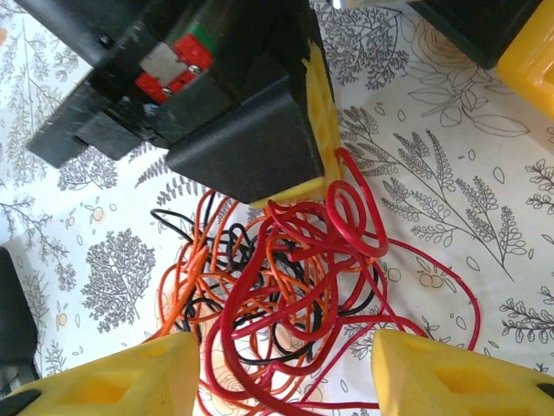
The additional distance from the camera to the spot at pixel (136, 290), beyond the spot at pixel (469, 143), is 6.1 centimeters.
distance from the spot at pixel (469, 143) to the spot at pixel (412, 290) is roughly 6.6 centimeters
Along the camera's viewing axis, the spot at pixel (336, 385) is 15.3 centimeters out.
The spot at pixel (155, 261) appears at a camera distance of 20.6 centimeters.
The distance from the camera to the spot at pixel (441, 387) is 6.2 centimeters.
